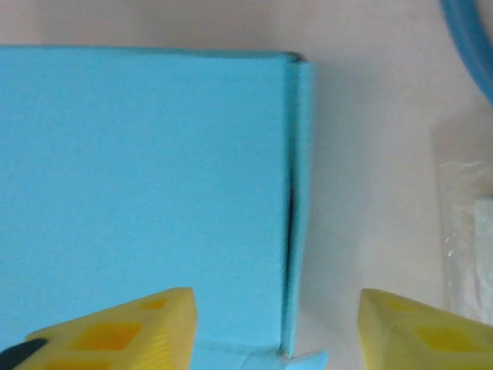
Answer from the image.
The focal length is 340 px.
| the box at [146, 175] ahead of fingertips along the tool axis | 6 centimeters |
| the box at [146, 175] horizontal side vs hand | Left |
